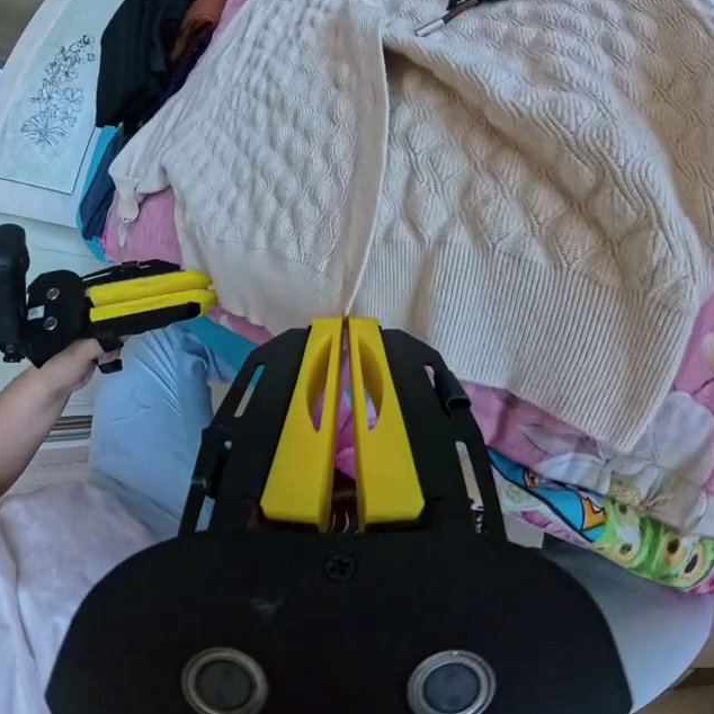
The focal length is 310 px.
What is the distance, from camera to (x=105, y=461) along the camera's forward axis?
318mm

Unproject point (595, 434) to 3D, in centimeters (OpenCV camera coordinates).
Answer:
(11.5, 4.0, 12.8)

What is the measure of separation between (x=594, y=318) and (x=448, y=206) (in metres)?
0.095

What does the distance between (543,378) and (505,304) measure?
0.042 metres

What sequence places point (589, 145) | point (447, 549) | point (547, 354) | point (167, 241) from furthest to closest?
point (167, 241), point (547, 354), point (589, 145), point (447, 549)

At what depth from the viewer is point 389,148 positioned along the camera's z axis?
0.544ft

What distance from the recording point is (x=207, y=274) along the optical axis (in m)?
0.259

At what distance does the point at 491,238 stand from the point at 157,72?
619 mm

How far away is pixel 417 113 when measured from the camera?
0.156 meters

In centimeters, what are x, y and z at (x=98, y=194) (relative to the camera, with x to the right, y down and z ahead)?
(-64.9, -38.8, 55.3)

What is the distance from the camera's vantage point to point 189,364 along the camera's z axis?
0.459 metres

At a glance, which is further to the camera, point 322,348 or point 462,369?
point 462,369

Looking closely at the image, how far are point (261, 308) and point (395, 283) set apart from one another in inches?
4.42

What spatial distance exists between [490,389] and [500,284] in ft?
0.181

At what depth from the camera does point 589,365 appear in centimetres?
12.8

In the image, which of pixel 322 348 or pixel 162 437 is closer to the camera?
pixel 322 348

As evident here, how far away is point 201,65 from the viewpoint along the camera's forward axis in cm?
34.2

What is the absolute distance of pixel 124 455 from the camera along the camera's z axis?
12.88 inches

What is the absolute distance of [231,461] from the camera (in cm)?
6.9

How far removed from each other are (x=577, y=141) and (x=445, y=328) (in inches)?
4.40

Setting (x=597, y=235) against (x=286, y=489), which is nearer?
(x=286, y=489)

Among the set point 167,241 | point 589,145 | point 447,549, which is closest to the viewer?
point 447,549

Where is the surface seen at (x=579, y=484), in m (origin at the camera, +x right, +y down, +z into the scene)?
(0.120, 0.072, 0.142)
